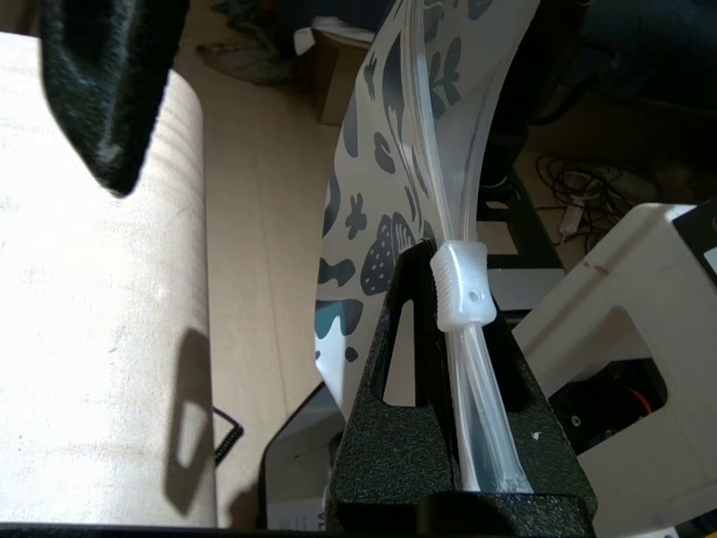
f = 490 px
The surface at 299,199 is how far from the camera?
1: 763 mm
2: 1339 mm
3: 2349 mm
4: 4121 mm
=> 2
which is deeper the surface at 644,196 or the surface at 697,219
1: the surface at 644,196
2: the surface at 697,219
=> 1
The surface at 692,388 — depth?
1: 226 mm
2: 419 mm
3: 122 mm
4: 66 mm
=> 1
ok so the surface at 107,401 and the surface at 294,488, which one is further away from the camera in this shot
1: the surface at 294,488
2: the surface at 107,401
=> 1
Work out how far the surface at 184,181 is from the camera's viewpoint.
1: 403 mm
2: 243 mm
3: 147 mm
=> 2
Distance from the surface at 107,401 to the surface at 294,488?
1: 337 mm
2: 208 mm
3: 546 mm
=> 3
